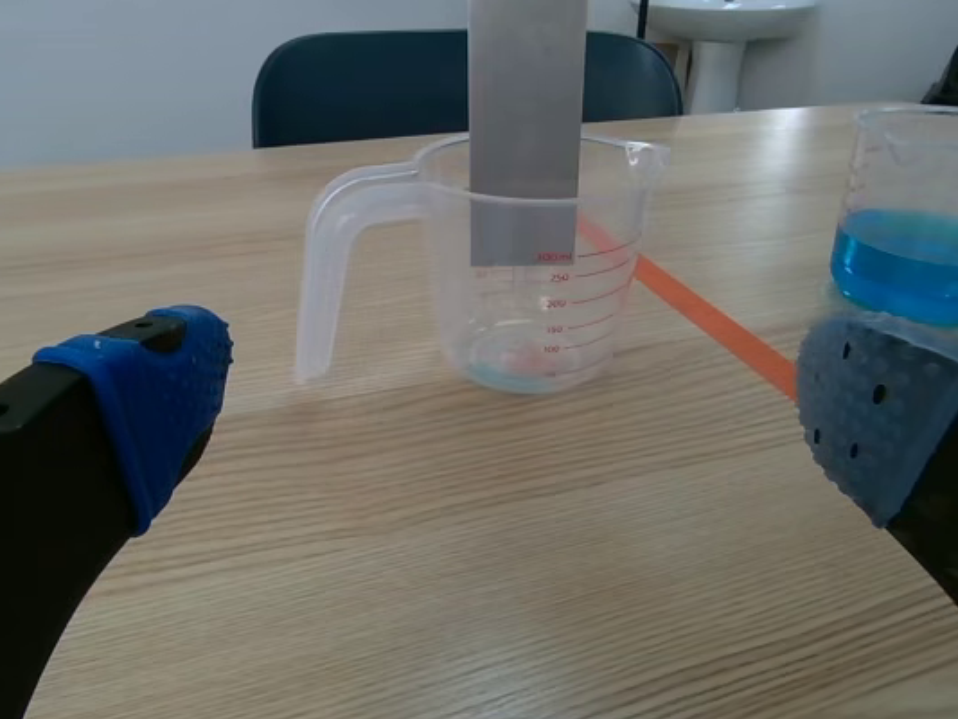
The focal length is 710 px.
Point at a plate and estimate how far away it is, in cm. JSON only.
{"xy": [529, 78], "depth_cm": 25.6}
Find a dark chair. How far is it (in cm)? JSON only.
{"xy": [437, 78], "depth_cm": 71.8}
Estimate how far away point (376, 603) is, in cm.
19.1
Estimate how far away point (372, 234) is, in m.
0.433
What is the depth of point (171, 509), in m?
0.221
